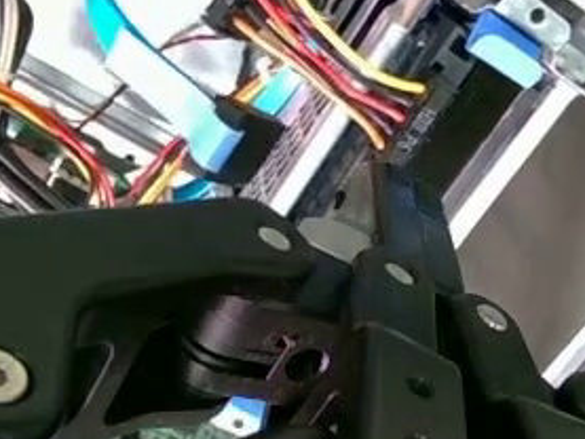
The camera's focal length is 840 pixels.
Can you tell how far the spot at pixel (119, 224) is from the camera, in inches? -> Around 4.0 in.
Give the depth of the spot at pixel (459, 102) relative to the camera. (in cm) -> About 19.0 cm from the camera.
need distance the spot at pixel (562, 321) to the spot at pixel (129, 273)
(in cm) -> I'd say 18.6 cm.
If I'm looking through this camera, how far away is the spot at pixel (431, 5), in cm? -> The camera is 19.0 cm from the spot at pixel (431, 5).
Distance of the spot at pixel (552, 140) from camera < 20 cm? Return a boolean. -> false
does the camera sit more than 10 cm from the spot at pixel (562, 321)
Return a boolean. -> true
